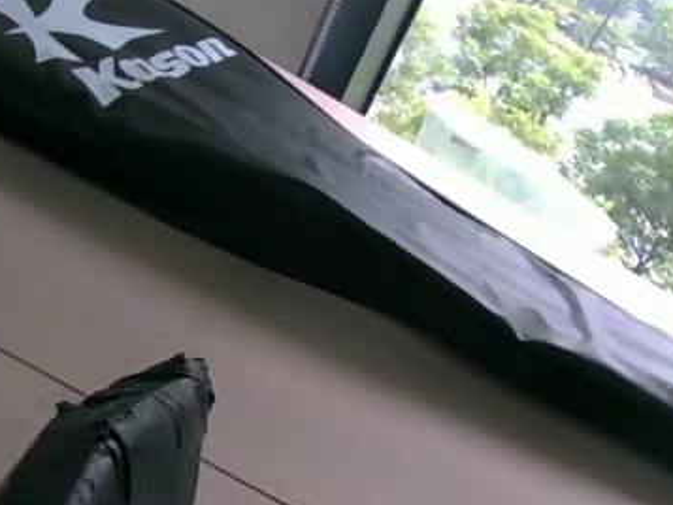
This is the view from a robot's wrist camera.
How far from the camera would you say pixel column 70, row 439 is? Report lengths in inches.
2.8
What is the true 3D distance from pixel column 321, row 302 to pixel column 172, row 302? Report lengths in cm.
7.9
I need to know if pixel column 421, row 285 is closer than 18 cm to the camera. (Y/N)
N
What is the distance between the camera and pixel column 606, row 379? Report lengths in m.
0.367
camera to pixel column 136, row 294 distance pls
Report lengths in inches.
13.1
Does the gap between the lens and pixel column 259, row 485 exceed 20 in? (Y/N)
N
